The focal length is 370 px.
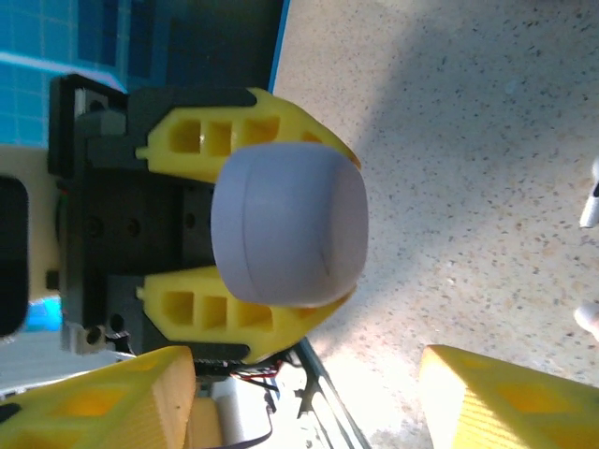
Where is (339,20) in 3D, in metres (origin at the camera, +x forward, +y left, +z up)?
(0.406, -0.043, 0.232)

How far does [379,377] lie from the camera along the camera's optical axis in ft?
0.963

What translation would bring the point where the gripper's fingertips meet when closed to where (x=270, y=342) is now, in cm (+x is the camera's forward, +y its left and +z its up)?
(1.4, 1.0, 0.1)

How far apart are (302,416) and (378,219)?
244 mm

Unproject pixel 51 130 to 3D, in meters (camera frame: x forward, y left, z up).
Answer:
(0.121, 0.083, 0.033)

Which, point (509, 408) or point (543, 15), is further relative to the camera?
point (543, 15)

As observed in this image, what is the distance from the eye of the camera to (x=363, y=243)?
9.8 cm

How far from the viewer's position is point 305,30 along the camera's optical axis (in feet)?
1.623

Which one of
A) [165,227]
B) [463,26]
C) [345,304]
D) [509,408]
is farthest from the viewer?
[345,304]

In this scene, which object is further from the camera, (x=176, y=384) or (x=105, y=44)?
(x=105, y=44)

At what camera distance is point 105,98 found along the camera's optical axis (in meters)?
0.123

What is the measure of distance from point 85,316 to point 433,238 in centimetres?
21.0

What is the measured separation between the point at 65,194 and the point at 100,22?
0.567 metres

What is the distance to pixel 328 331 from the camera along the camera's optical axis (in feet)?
1.231

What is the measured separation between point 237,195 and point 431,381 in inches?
2.46

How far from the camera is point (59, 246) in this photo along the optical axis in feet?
0.399

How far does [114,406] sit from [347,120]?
34.8 cm

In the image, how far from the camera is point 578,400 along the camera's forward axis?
0.205 feet

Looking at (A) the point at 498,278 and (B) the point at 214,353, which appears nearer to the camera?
(B) the point at 214,353

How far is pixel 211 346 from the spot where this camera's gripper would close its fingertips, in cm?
3.2

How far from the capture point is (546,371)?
0.176 meters

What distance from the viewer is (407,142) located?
0.931ft

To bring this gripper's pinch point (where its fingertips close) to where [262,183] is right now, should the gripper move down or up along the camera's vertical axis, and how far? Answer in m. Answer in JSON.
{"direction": "up", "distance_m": 0.045}

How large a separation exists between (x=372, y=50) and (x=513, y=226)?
222mm

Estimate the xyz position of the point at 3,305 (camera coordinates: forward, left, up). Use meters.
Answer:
(0.087, 0.071, -0.018)

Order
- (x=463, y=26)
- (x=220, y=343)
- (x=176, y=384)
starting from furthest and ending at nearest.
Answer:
(x=463, y=26) → (x=220, y=343) → (x=176, y=384)

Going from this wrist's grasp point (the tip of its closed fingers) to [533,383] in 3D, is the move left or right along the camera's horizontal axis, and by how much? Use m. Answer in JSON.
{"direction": "right", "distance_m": 0.043}
